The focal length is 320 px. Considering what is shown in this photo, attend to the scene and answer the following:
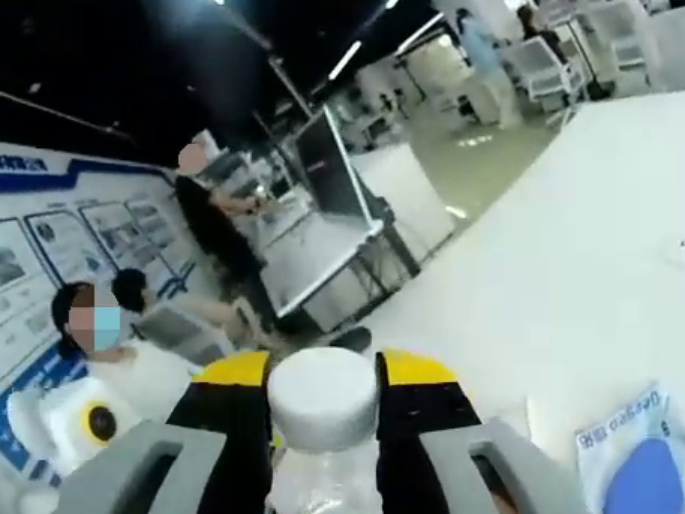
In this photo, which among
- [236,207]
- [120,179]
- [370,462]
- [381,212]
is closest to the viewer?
[370,462]

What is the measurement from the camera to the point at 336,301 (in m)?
2.13

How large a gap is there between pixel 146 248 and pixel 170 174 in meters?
2.78

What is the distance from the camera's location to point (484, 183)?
2658 millimetres

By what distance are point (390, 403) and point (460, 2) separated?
5.77 metres

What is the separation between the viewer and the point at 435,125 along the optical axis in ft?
15.28

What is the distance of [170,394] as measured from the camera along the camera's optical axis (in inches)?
29.61

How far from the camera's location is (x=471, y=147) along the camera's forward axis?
3.63m

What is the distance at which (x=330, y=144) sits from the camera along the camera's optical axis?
59.4cm

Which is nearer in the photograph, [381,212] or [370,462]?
[370,462]

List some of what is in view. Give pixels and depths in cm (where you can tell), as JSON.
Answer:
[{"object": "white cap", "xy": [326, 399], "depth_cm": 9.0}, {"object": "blue disc", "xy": [642, 468]}]

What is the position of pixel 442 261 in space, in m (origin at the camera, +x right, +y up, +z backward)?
(0.215, -0.013, -0.659)

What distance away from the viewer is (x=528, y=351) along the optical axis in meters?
0.35

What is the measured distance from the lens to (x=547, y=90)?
2.11 m

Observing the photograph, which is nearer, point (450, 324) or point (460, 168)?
point (450, 324)

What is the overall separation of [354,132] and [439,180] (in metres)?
2.18

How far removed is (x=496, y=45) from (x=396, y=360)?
3896 millimetres

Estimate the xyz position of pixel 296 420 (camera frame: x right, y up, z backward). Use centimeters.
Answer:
(-1.3, -5.1, -8.8)
